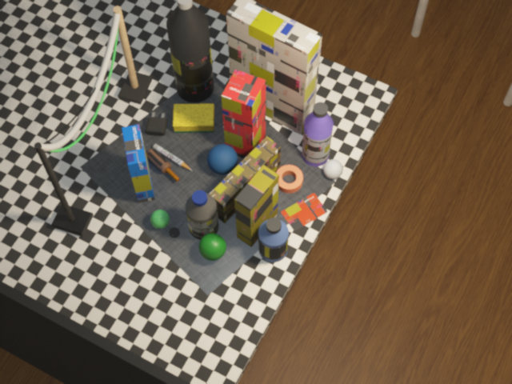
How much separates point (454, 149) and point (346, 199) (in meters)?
0.379

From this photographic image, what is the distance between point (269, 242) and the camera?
1.705 meters

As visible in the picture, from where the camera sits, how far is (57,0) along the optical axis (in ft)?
6.899

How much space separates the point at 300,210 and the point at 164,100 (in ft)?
1.362

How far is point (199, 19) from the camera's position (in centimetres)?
174.8

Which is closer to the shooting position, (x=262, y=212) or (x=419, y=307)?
(x=262, y=212)

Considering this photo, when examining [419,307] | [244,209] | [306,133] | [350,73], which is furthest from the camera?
[419,307]

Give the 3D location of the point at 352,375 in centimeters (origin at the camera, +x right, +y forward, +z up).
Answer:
(25.9, 230.7, -49.4)

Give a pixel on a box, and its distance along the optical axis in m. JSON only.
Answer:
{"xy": [256, 204], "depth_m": 1.652}

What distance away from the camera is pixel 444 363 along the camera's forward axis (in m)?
2.320

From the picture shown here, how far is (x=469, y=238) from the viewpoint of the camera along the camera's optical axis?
2.489 metres

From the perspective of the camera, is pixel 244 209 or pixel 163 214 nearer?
pixel 244 209

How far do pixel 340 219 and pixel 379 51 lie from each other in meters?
0.624

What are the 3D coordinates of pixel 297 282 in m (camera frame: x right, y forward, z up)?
(0.117, 2.429, -0.257)

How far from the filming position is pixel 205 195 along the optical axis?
1.699 meters

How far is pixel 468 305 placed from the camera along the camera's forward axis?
239.5cm

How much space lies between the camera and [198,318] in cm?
172.9

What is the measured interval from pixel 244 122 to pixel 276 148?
9.6cm
